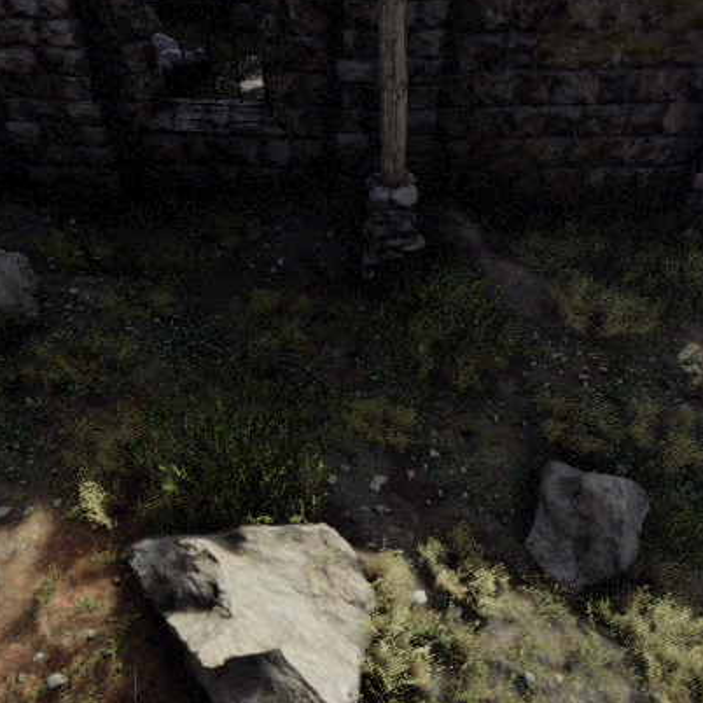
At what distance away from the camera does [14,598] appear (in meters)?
3.88

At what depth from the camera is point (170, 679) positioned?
3.59m

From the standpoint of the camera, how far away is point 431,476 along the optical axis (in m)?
5.49

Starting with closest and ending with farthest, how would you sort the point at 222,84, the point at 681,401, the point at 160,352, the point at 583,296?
the point at 160,352
the point at 681,401
the point at 583,296
the point at 222,84

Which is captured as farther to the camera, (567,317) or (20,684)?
(567,317)

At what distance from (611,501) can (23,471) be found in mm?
4953

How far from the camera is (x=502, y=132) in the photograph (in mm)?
8288

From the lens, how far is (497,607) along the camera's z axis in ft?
13.8

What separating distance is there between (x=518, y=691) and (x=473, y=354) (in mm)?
3540

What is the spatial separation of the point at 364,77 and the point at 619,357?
4781mm

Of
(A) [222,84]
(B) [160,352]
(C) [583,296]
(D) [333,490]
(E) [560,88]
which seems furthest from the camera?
(A) [222,84]

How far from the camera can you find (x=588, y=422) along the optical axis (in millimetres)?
6014

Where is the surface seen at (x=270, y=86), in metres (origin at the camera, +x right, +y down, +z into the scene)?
(-1.16, -3.76, 7.79)

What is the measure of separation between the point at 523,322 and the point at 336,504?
11.6 feet

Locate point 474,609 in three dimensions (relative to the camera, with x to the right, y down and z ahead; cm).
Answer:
(91, 193, 428)

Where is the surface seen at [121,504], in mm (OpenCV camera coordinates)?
(-1826, 1204, 4372)

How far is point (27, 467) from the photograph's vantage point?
15.1 ft

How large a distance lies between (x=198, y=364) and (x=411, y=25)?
16.3 feet

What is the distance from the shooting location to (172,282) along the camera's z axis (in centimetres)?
668

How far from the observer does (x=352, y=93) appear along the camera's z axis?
751 centimetres

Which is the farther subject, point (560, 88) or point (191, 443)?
point (560, 88)

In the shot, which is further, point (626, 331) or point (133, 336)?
point (626, 331)

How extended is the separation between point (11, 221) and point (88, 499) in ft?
17.2
